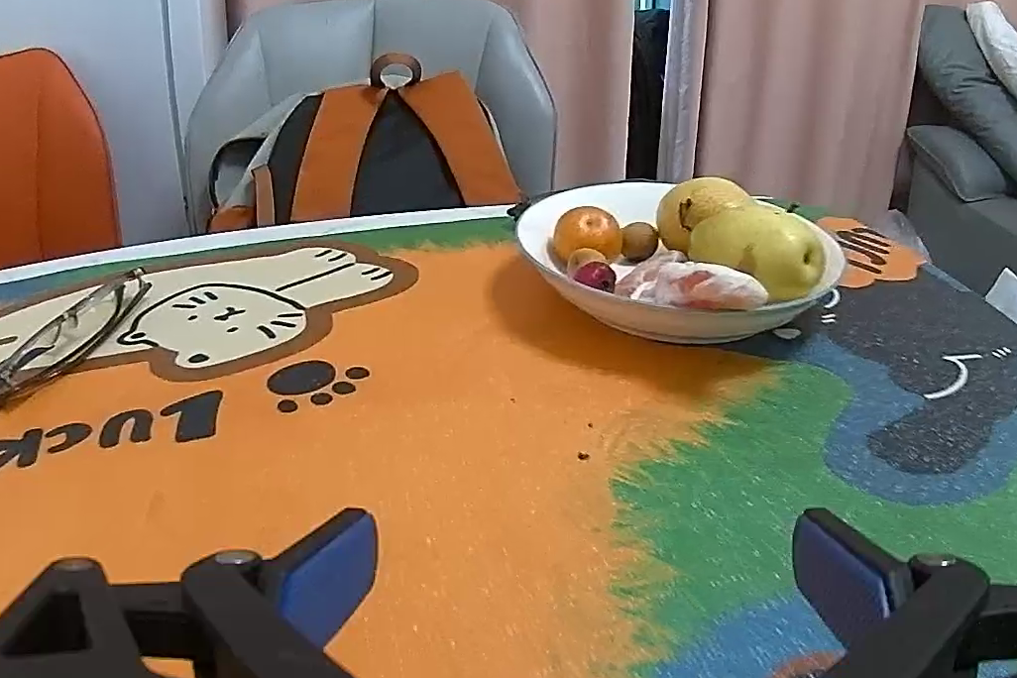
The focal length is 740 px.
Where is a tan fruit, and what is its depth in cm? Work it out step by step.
Location: (675, 216)
Edge pixels: (660, 236), (728, 180)
Span in the image = sqrt((728 - 660)^2 + (236 - 180)^2) = 88 px
Physical span ≈ 5.7 cm
Depth = focal length * physical span / span in the image = 740 * 5.7 / 88 = 47.9 cm
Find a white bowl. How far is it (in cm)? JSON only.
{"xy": [692, 328], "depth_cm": 38.0}
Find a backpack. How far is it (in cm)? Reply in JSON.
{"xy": [395, 145], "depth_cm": 79.6}
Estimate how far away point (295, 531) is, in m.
0.269
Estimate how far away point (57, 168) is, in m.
0.816
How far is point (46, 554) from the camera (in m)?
0.236
